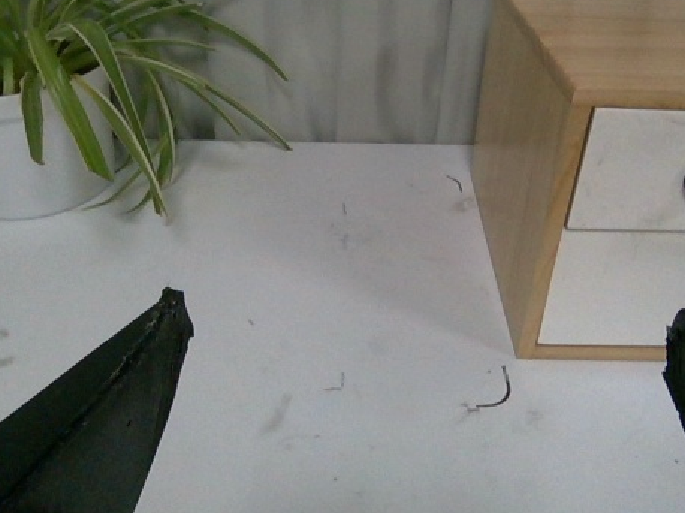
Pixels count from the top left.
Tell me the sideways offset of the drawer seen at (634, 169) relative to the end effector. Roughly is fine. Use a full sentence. Lining my fingers up with the drawer seen at (634, 169) takes a sideways move of 15 cm to the right.
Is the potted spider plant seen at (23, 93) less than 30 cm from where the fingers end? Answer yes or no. No.
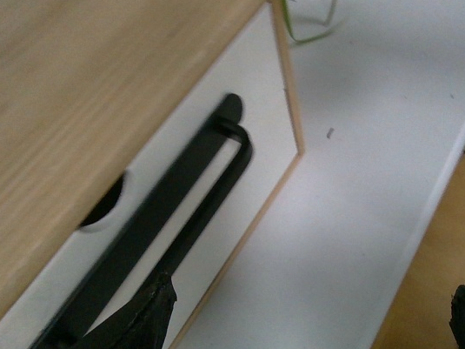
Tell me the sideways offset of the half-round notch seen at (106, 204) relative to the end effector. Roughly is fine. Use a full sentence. Lining my fingers up with the half-round notch seen at (106, 204) takes a sideways move of 10 cm to the left.
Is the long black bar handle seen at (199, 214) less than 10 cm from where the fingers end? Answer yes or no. No.
